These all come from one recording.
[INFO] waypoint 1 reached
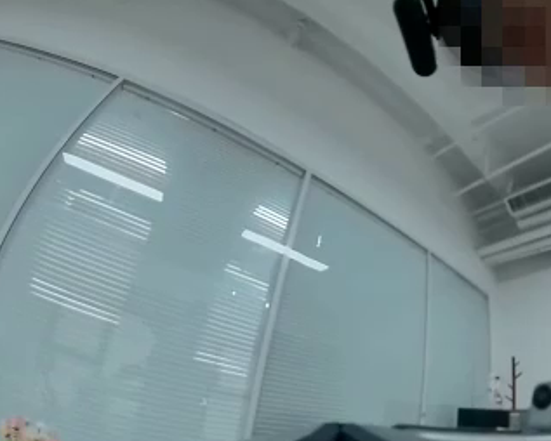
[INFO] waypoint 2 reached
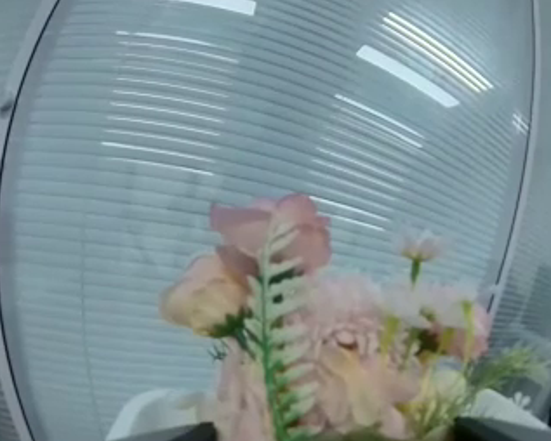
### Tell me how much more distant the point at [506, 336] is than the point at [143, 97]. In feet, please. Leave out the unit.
0.6

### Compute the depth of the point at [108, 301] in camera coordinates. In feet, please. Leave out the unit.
1.3

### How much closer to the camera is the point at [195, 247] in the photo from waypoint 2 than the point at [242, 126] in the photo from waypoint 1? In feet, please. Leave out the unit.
3.5

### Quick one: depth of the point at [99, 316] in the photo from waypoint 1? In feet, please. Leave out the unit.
2.8

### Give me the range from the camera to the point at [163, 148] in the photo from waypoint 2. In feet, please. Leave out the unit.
1.4

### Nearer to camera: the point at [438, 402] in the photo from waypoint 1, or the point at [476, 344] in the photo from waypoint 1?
point at [438, 402] in the photo from waypoint 1

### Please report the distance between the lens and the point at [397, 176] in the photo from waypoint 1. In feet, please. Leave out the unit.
6.3

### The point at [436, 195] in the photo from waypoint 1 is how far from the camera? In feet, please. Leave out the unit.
6.9

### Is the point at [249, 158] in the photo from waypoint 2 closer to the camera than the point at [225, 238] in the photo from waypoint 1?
Yes

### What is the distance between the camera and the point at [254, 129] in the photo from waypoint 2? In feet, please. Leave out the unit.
1.5

